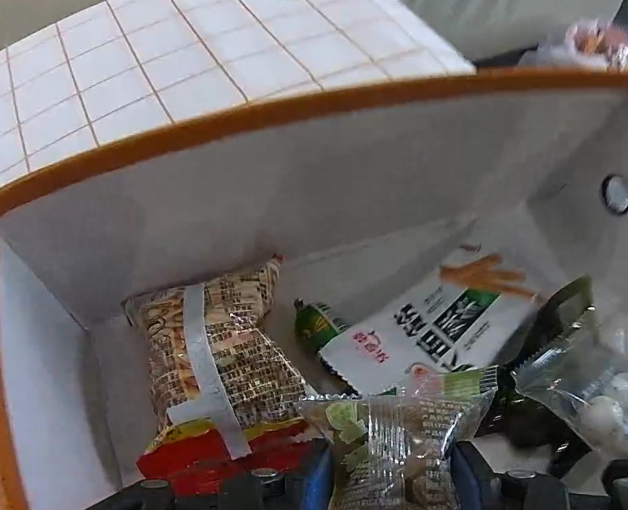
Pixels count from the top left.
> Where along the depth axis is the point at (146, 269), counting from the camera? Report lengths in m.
0.213m
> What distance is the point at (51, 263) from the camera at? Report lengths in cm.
18.4cm
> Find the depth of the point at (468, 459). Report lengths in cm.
11.4cm
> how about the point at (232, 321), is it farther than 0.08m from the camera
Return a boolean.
true
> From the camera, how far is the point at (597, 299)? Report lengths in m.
0.263m
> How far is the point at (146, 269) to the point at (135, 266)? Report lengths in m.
0.006m
